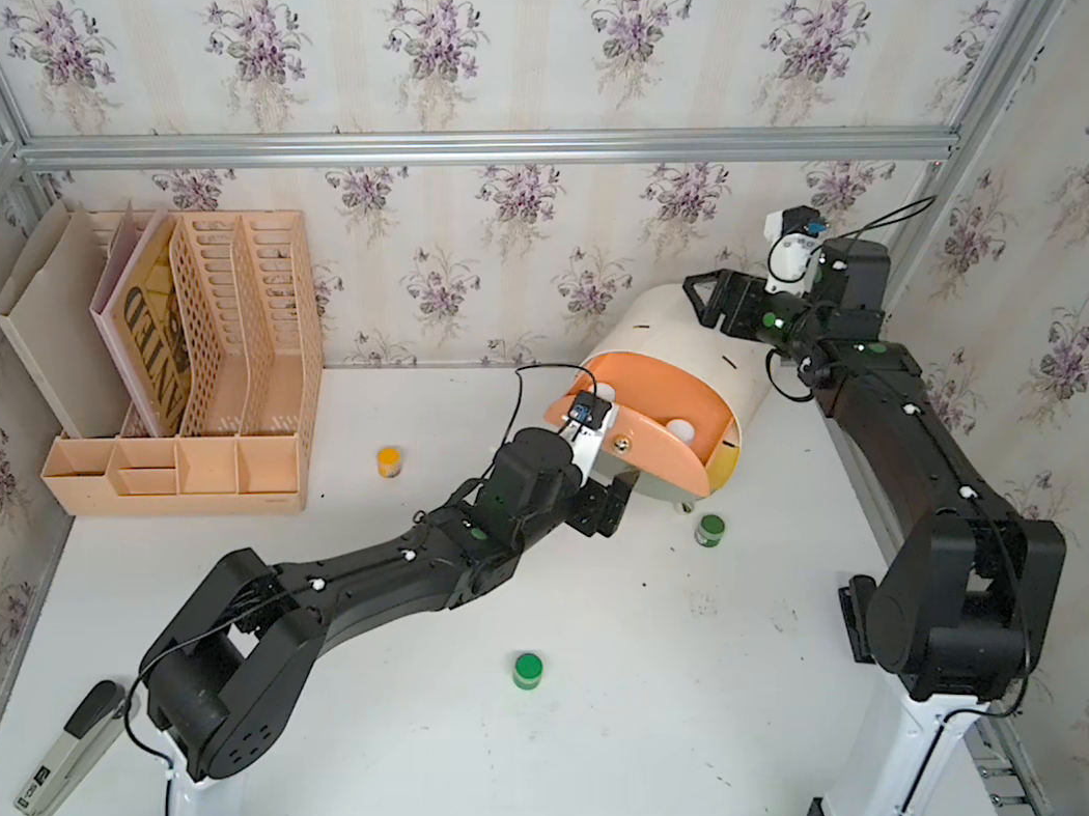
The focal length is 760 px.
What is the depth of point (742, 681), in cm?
90.0
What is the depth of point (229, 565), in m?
0.518
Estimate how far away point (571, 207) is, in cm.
107.2
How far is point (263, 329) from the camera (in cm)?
117.7
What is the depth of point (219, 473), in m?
1.049
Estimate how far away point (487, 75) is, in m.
0.933
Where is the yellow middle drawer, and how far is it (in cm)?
(726, 459), 91.3 cm
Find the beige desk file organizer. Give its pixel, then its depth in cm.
(241, 445), 101.8 cm
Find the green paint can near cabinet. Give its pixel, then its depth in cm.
(707, 534), 100.2 cm
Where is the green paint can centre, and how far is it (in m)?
(529, 666), 0.880 m
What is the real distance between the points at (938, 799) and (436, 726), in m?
0.486
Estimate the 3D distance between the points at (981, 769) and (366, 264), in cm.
100.2
